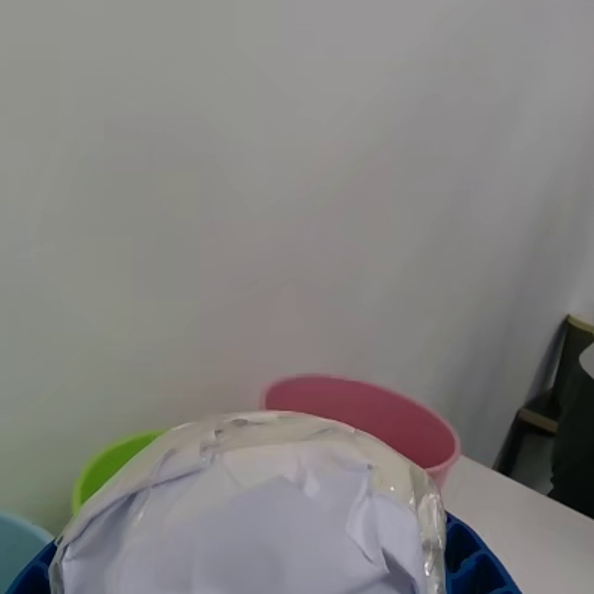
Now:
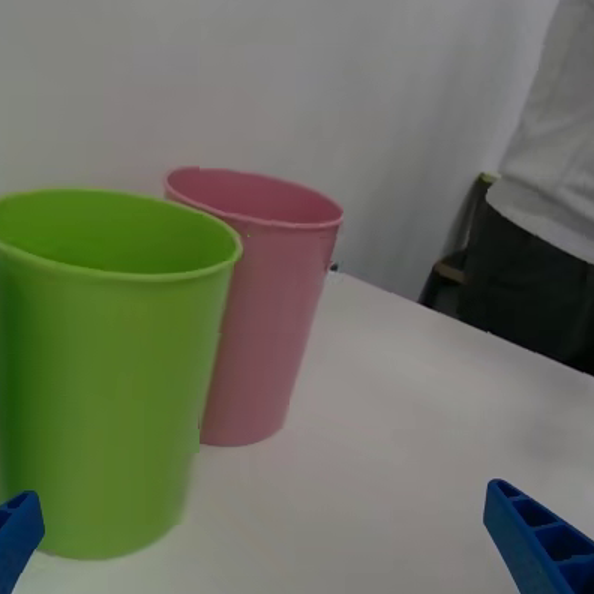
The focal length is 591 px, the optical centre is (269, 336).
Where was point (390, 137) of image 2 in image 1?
[477, 300]
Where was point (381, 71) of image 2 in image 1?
[470, 242]
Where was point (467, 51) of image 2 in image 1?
[553, 209]
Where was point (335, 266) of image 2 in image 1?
hidden
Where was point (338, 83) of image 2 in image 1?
[427, 260]
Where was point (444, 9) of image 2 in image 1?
[531, 176]
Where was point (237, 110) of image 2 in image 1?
[329, 302]
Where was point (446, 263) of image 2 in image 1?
[531, 408]
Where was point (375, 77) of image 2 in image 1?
[464, 248]
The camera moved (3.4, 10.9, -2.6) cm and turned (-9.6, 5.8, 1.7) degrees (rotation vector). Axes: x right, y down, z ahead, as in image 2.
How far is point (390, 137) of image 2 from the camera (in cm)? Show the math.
In image 1: (477, 300)
Lens distortion: small
With the camera's turn undone = (477, 300) rotated by (9.6, -5.8, -1.7) degrees = (413, 196)
Parallax in y = 196 - 137 = 59 px
Pixels from centre = 196 - 336 = -140 px
Depth = (focal length * move down - pixels from centre * move ahead) / parallax = (591 * 10.9 - (-140) * (-2.6)) / 59 = (6441.9 - 364) / 59 = 6077.9 / 59 = 103.0 cm
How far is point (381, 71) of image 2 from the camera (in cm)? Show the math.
In image 1: (470, 242)
Lens distortion: small
With the camera's turn undone = (470, 242) rotated by (9.6, -5.8, -1.7) degrees = (408, 136)
Parallax in y = 136 - 71 = 65 px
Pixels from centre = 136 - 336 = -200 px
Depth = (focal length * move down - pixels from centre * move ahead) / parallax = (591 * 10.9 - (-200) * (-2.6)) / 65 = (6441.9 - 520) / 65 = 5921.9 / 65 = 91.1 cm
